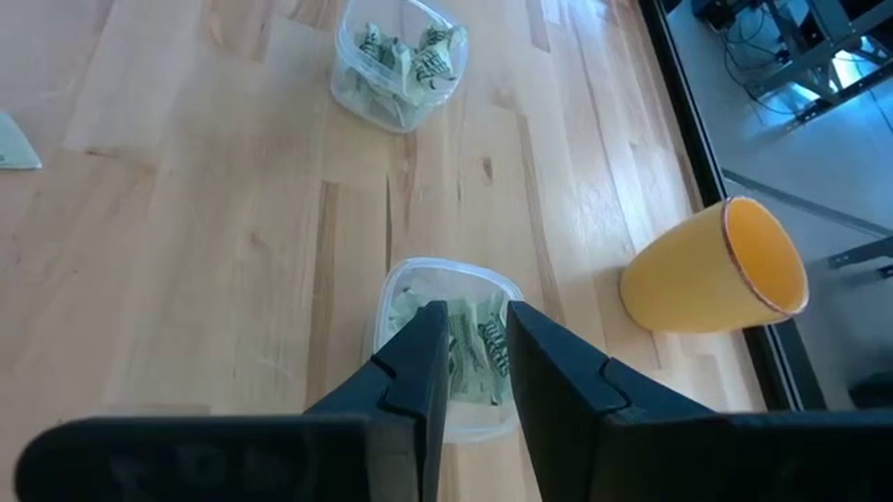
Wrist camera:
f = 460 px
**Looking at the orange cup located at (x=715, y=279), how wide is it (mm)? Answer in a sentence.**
The physical width of the orange cup located at (x=715, y=279) comes out to 80 mm.

